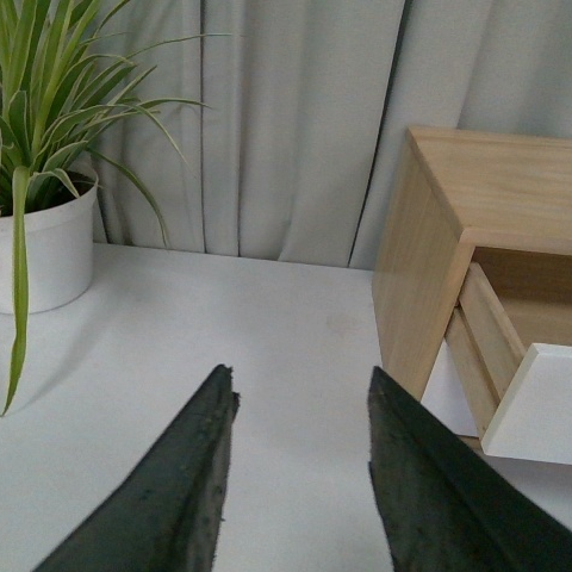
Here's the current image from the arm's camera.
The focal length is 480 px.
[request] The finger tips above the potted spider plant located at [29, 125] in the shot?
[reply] No.
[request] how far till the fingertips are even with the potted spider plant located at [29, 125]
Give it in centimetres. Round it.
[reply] 39 cm.
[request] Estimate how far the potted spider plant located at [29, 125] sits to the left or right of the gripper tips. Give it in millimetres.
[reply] 219 mm left.
